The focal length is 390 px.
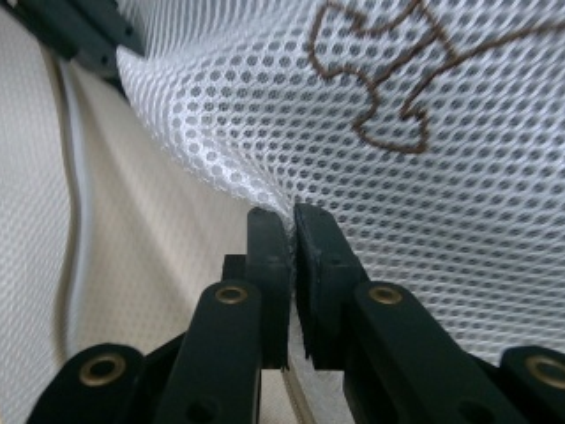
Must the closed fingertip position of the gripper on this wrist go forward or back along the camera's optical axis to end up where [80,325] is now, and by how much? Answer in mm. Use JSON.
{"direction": "forward", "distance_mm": 48}

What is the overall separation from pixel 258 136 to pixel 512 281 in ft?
0.281

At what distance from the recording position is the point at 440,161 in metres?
0.109

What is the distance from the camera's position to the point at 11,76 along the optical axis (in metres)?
0.177

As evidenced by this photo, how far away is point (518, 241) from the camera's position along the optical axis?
11.2 cm

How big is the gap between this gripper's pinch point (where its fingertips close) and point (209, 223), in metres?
0.061

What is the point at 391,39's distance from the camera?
4.73 inches

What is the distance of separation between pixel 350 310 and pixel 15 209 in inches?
6.41

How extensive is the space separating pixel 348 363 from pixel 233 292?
0.026 m

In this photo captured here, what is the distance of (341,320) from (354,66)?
0.082 m

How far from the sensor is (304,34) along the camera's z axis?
11.1 centimetres

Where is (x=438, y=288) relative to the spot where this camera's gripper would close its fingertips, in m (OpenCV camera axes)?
(0.048, 0.017, 0.009)

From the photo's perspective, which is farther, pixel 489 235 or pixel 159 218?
pixel 159 218

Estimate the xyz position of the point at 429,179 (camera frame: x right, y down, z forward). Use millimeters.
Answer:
(43, -10, 115)

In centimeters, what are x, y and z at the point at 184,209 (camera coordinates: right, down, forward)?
(-4.3, -0.1, 16.6)

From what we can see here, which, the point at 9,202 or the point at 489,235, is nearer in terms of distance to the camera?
the point at 489,235

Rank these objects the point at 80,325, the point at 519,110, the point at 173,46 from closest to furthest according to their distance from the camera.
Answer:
the point at 519,110 < the point at 173,46 < the point at 80,325

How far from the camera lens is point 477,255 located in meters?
0.116

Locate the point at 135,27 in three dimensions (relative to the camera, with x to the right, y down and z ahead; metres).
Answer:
(-0.050, -0.063, 0.126)

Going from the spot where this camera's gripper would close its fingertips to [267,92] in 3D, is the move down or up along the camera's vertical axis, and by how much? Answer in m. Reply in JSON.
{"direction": "up", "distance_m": 0.040}

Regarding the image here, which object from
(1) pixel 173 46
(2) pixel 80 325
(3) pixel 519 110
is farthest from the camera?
(2) pixel 80 325

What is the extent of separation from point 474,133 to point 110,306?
0.150m

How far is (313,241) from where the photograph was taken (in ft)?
0.276

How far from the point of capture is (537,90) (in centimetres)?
10.3

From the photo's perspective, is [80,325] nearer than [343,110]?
No

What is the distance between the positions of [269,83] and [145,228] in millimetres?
93

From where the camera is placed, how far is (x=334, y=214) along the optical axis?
4.67 inches
